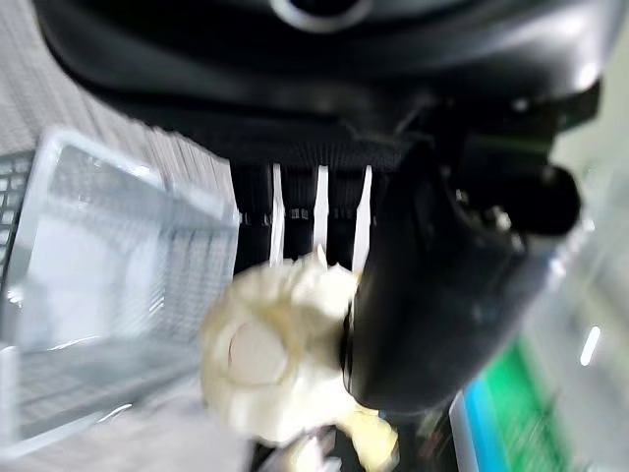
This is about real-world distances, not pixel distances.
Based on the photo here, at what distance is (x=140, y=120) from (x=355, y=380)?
0.081m

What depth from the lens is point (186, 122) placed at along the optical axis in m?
0.063

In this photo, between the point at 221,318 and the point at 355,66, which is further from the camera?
the point at 221,318

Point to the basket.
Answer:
(93, 256)

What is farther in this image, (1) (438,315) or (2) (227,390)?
(2) (227,390)

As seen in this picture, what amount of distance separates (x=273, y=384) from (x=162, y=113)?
8.2cm

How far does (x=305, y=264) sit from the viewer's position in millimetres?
114

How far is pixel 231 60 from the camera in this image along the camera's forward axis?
0.049m

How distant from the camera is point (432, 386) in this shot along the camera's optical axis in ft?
0.224

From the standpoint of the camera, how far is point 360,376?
7.9cm

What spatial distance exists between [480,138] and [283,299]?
81 millimetres

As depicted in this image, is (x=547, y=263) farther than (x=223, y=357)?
No

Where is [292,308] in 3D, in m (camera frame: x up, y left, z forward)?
(-0.021, 0.013, 0.106)

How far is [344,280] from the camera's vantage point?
4.36 inches

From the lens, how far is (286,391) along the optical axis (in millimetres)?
95

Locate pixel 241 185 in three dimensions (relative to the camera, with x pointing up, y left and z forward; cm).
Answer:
(2.5, 3.5, 11.7)

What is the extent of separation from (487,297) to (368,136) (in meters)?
0.039

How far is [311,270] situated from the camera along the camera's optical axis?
0.112 metres
